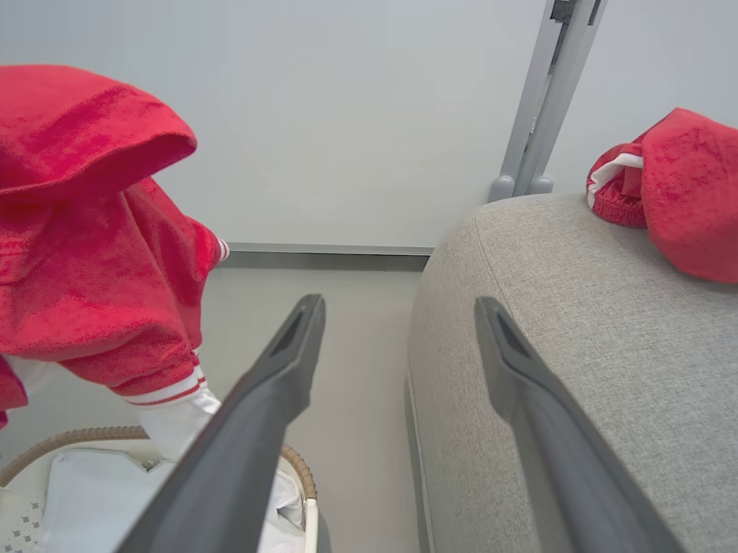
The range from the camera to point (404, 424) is 54.5 centimetres.
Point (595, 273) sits 27.1 centimetres from the camera.
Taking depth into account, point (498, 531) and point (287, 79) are 57.6 centimetres apart.
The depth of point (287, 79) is 54.1 centimetres.
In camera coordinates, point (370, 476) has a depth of 48.8 centimetres.
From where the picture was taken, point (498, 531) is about 21.1 centimetres away.
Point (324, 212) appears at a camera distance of 69.0 centimetres.
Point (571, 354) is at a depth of 23.1 centimetres.
